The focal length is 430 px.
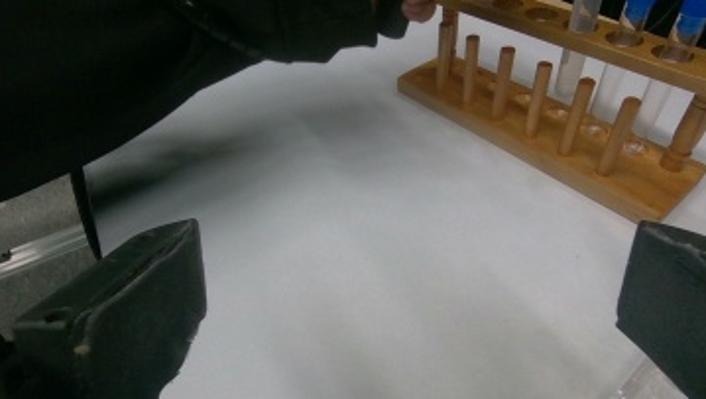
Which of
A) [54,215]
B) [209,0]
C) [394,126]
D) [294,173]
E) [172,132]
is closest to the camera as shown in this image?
[209,0]

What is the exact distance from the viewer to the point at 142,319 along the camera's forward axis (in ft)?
0.22

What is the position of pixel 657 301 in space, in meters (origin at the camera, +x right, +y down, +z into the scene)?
(0.057, 0.019, 0.076)

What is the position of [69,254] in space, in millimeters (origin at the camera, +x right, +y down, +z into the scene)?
(-787, 154, 1200)

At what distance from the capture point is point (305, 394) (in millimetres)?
215

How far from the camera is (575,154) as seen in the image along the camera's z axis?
0.987 feet

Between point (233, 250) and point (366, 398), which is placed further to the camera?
point (233, 250)

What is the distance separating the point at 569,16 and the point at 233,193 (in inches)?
10.81

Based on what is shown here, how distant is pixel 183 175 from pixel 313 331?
7.21 inches

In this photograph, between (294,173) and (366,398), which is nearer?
(366,398)

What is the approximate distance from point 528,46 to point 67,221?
135.9cm

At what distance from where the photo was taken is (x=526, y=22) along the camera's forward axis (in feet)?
0.99

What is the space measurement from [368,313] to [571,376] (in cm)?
11.0

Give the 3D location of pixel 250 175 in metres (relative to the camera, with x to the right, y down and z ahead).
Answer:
(-0.080, -0.018, 0.339)

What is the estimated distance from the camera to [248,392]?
21.8 cm

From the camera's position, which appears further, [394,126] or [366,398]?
[394,126]

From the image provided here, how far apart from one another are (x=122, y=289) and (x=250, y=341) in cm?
18.9

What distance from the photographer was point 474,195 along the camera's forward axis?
302mm

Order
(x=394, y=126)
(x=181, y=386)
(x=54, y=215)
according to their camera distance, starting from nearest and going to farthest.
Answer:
(x=181, y=386)
(x=394, y=126)
(x=54, y=215)

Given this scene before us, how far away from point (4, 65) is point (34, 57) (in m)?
0.01

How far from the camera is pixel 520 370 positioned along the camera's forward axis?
212 mm

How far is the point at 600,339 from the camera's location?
21.9cm

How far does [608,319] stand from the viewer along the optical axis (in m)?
0.23
